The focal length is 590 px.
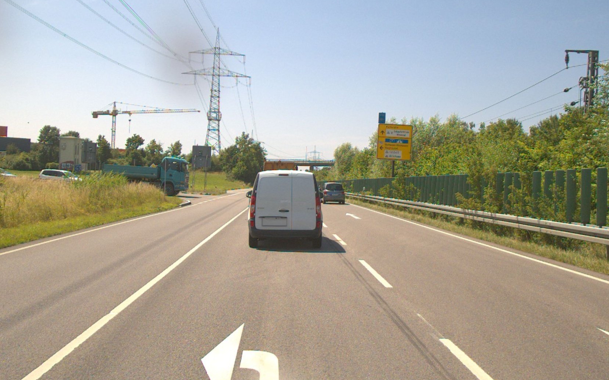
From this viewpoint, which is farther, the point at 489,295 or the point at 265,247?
the point at 265,247

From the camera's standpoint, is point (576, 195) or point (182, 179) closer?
point (576, 195)

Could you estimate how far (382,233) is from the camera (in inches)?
726

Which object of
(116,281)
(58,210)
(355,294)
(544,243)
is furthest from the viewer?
(58,210)

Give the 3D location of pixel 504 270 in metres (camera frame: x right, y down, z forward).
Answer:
(3.65, 1.40, 10.89)

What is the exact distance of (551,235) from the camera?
1488 cm

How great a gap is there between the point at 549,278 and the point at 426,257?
115 inches

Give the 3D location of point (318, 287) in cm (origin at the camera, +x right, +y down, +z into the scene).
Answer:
(20, 136, 876)

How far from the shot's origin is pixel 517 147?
79.2 ft

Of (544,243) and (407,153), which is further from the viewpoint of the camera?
(407,153)

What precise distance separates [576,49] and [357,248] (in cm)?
2351

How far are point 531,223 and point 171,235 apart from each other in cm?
986

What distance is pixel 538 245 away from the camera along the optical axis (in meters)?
15.0

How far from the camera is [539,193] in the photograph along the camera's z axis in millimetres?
15919

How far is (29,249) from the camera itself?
43.2ft

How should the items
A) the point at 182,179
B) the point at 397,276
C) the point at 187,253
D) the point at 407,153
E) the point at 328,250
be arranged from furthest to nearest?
1. the point at 182,179
2. the point at 407,153
3. the point at 328,250
4. the point at 187,253
5. the point at 397,276

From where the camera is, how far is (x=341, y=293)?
27.4ft

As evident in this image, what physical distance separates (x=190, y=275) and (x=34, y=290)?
2425mm

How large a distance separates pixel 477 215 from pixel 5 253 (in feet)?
46.9

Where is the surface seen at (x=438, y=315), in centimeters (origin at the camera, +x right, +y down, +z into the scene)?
(160, 143, 712)

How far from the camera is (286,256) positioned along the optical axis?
12.3 metres

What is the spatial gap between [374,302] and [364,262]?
3.84 metres

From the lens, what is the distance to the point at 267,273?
33.4 feet
